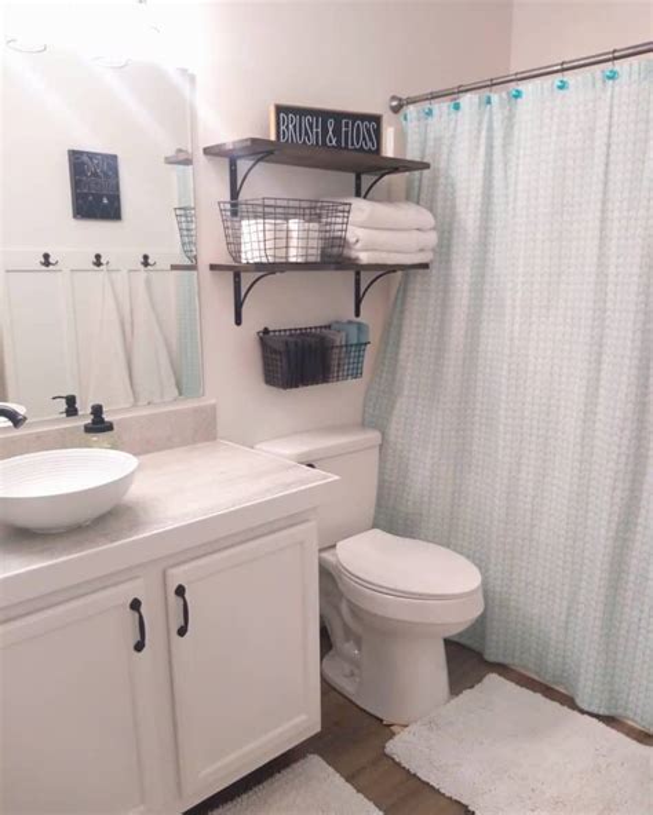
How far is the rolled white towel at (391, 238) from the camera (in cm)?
217.0
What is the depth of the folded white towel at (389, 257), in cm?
218.8
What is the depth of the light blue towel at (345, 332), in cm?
236.7
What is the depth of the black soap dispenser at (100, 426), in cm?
176.5
